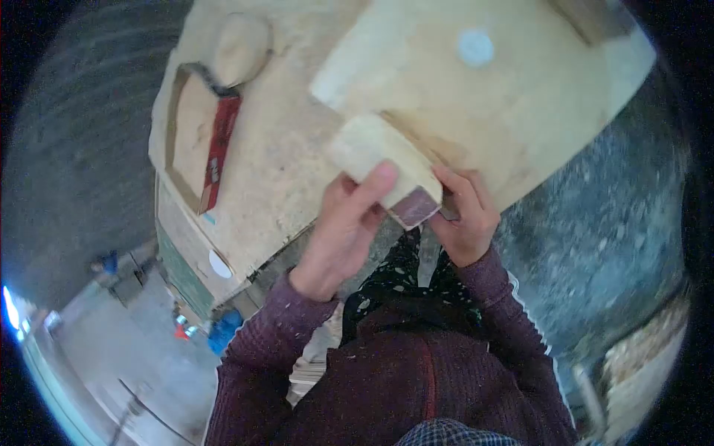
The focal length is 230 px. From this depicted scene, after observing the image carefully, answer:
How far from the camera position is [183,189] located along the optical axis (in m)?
0.549

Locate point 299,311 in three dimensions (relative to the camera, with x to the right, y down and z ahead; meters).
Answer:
(-0.049, 0.083, 0.207)

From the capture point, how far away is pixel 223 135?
38.3cm

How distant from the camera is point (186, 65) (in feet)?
1.064

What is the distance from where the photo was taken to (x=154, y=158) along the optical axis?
0.585 m

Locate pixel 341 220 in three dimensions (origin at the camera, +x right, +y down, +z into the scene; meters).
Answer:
(-0.007, -0.004, 0.188)

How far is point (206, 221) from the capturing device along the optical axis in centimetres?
62.1

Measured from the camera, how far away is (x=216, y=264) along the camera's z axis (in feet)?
2.340

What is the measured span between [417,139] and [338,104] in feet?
0.359

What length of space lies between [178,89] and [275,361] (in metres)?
0.627

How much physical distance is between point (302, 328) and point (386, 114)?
258 mm

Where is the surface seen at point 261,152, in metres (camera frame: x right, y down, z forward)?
(-0.167, -0.139, 0.397)

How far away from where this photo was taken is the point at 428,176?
0.722 ft

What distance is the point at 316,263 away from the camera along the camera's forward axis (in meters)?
0.200

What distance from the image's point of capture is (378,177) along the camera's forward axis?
18.1cm

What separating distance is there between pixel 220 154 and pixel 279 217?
198 millimetres
